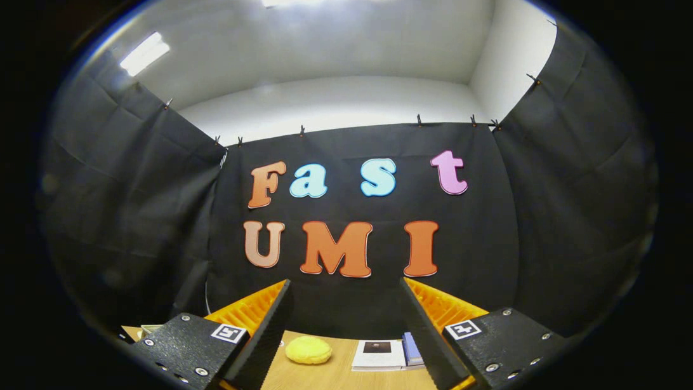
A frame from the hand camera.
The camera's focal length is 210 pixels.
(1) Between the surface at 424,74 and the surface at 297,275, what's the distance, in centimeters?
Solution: 287.5 cm
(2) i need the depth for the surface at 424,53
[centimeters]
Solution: 181.0 cm
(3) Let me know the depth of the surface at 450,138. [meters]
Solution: 1.145 m
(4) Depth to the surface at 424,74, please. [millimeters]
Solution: 2161 mm
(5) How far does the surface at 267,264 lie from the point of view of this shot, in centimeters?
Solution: 107.3 cm
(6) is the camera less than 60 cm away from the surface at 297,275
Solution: no
